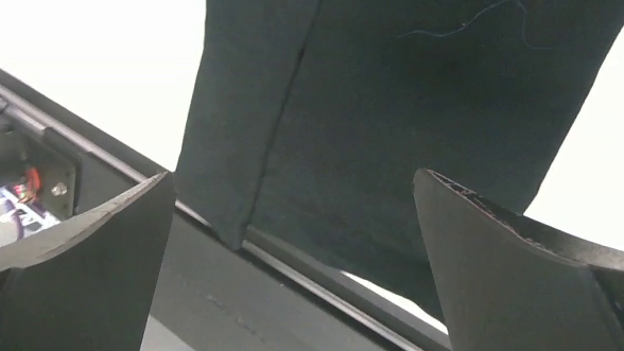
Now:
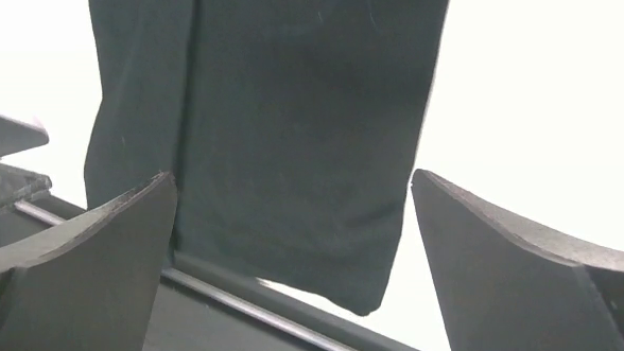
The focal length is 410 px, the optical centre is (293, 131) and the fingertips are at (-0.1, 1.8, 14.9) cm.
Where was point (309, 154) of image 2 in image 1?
[422, 159]
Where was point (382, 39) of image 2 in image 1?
[531, 56]
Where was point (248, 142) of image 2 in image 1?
[357, 139]
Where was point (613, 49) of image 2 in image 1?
out of view
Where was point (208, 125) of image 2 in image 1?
[315, 117]
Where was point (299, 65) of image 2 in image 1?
[428, 71]
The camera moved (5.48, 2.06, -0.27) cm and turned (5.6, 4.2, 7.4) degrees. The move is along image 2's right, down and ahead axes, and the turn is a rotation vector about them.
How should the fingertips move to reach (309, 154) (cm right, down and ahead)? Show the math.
In image 1: (422, 159)
Lens distortion: small
Corrected for the turn = (422, 159) rotated by (-5.6, -4.2, -7.4) degrees = (396, 184)
Disparity in x = 396 − 309 = 87 px
Pixels from centre = 396 − 293 = 103 px
Depth = (focal length × move right − pixels from centre × move ahead) / disparity = (410 × 5.48 − 103 × (-0.27)) / 87 = (2246.8 − (-27.81)) / 87 = 2274.61 / 87 = 26.1 cm
Right of the camera = (x − centre x) × depth / focal length = (309 − 293) × 26.1 / 410 = 1.0 cm
Down from the camera = (y − centre y) × depth / focal length = (154 − 131) × 26.1 / 410 = 1.5 cm
From the fingertips = (right, down, depth) − fingertips = (1.0, 1.5, 26.1) − (-0.1, 1.8, 14.9) = (1.1, -0.3, 11.2) cm
Between the fingers? no
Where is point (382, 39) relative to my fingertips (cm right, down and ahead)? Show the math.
In image 1: (531, 56)
Lens distortion: small
Corrected for the turn = (531, 56) rotated by (-5.6, -4.2, -7.4) degrees = (481, 72)
Disparity in x = 481 − 382 = 99 px
Pixels from centre = 481 − 293 = 188 px
Depth = (focal length × move right − pixels from centre × move ahead) / disparity = (410 × 5.48 − 188 × (-0.27)) / 99 = (2246.8 − (-50.76)) / 99 = 2297.56 / 99 = 23.2 cm
Right of the camera = (x − centre x) × depth / focal length = (382 − 293) × 23.2 / 410 = 5.0 cm
Down from the camera = (y − centre y) × depth / focal length = (39 − 131) × 23.2 / 410 = -5.2 cm
From the fingertips = (right, down, depth) − fingertips = (5.0, -5.2, 23.2) − (-0.1, 1.8, 14.9) = (5.1, -7.0, 8.3) cm
Between the fingers? no
